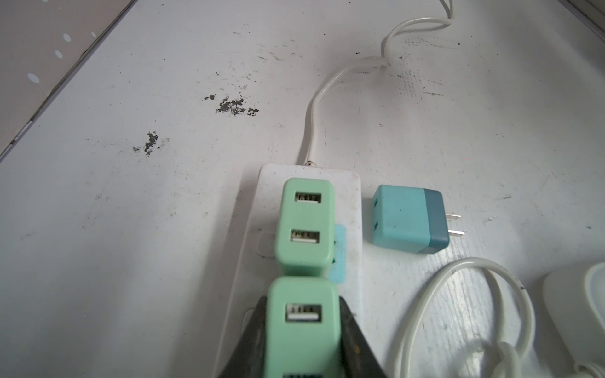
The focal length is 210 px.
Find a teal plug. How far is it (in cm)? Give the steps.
Position in the image: (406, 219)
Opposite edges: (415, 252), (420, 188)
Apparent size = sqrt((420 - 415)^2 + (252 - 188)^2) = 64 px
True size ≈ 4.4 cm
Distance from the camera = focal length * true size / apparent size = 210 * 4.4 / 64 = 14.4 cm
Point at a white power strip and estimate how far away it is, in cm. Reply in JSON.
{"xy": [351, 196], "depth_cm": 15.3}
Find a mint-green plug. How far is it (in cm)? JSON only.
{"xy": [301, 343], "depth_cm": 6.8}
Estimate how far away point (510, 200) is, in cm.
18.2
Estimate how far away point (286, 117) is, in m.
0.23
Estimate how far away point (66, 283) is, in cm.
15.6
